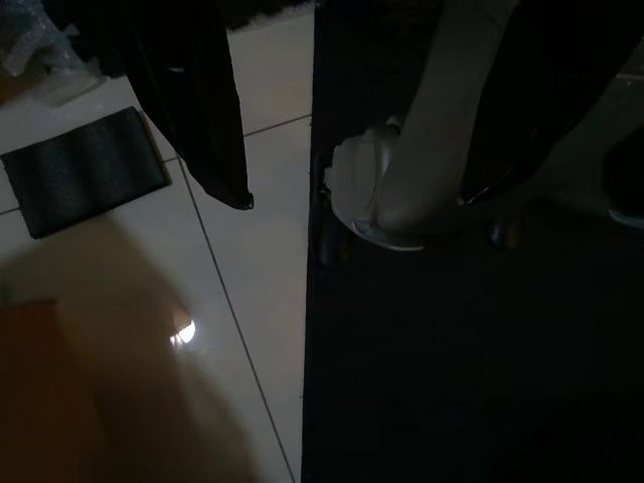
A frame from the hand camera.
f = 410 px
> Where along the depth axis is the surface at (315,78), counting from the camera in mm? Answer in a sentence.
Seen from the camera, the surface at (315,78) lies at a depth of 673 millimetres.
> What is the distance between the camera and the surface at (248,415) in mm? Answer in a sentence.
The z-distance from the camera to the surface at (248,415) is 619 millimetres.
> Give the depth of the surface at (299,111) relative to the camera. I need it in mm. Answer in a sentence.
Looking through the camera, the surface at (299,111) is about 671 millimetres away.
